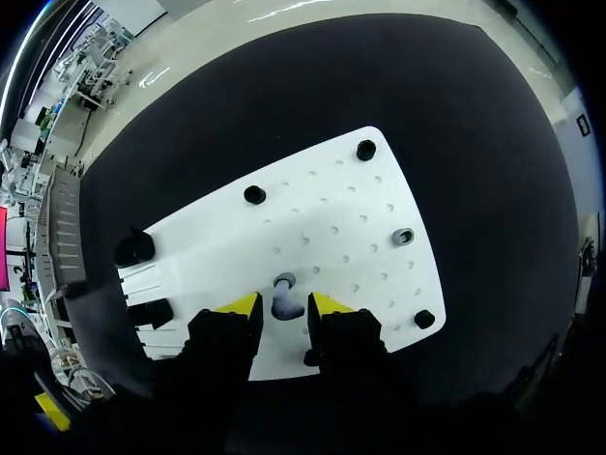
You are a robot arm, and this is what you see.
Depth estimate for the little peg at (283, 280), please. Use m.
Maybe 0.13 metres.
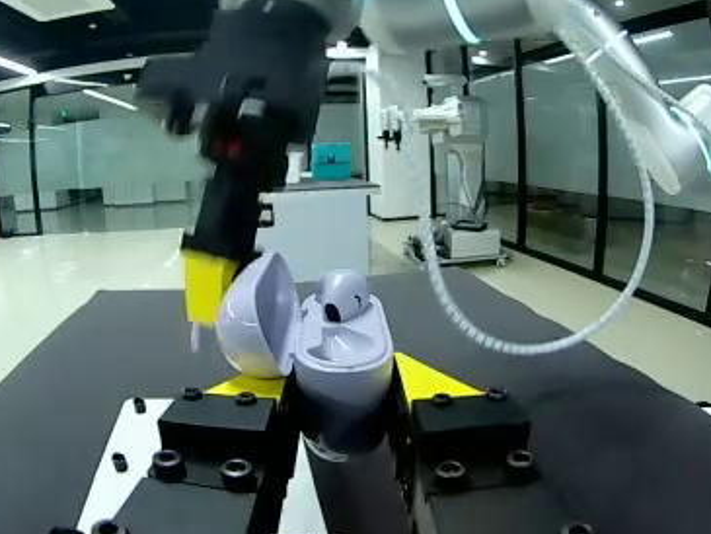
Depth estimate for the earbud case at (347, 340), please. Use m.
Maybe 0.11 metres.
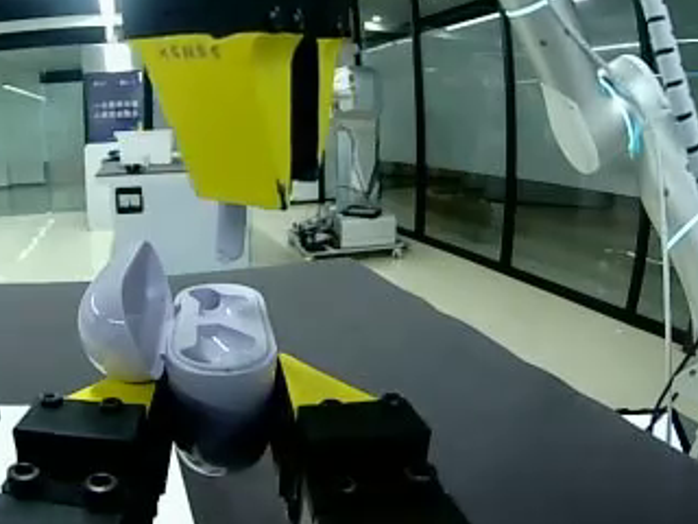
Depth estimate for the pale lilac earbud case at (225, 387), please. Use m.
Maybe 0.10 metres.
